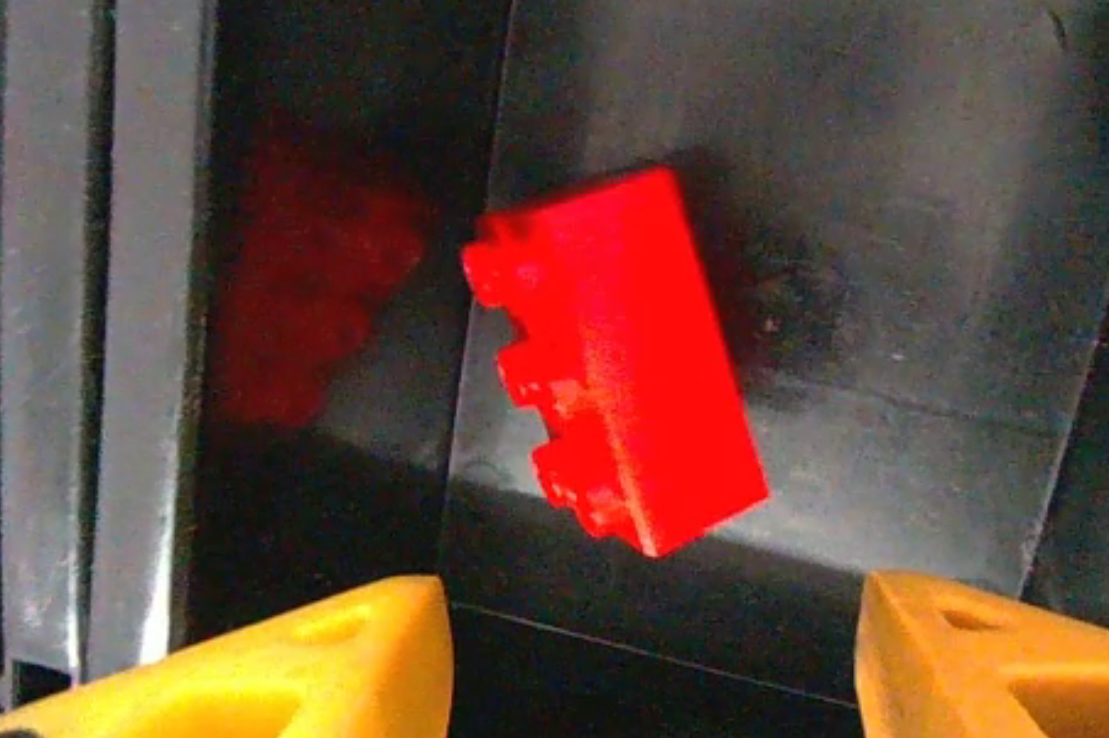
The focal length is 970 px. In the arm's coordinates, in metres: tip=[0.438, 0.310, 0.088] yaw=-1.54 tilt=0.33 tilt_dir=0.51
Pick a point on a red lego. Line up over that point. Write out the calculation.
Red lego: pixel (609, 356)
Spot straight below the gripper: (692, 475)
Offset right in the picture ≈ -0.011 m
Offset up in the picture ≈ 0.016 m
Picture right, in the arm's axes = (cos(yaw), sin(yaw)) = (cos(-1.54), sin(-1.54)) = (0.031, -1.000)
Picture up, in the arm's axes = (-sin(yaw), cos(yaw)) = (1.000, 0.031)
Move = offset right × picture right + offset up × picture up = -0.011 × (0.031, -1.000) + 0.016 × (1.000, 0.031) = (0.016, 0.011) m
Goal = tip + move = (0.438, 0.310) + (0.016, 0.011) = (0.454, 0.321) m
Distance to move = √(0.016² + 0.011²) = 0.019 m
Lined up before moving (within 0.02 m)? 0.019 < 0.02, so yes
